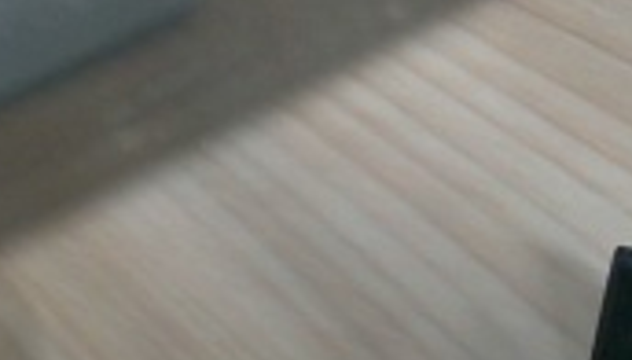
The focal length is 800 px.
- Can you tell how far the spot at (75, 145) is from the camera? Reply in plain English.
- The z-distance from the camera to the spot at (75, 145) is 12.4 cm.
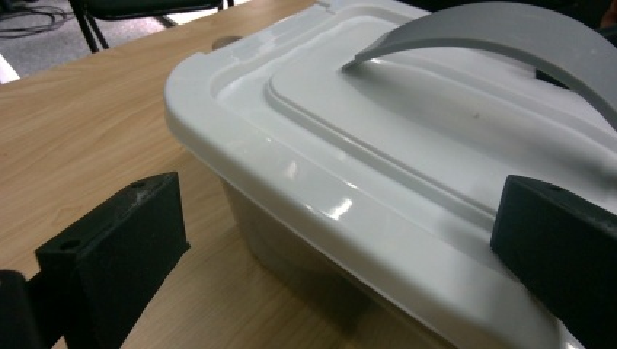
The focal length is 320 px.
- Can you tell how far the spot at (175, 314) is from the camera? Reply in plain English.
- The z-distance from the camera to the spot at (175, 314) is 20.1 cm.
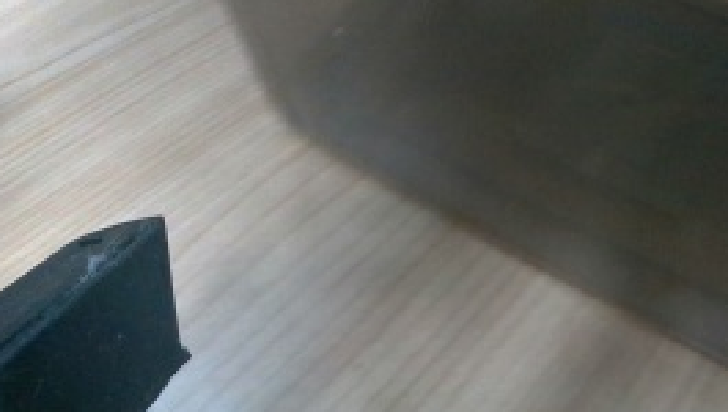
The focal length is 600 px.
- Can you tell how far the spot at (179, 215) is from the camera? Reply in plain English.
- The z-distance from the camera to the spot at (179, 215) is 16.9 cm.
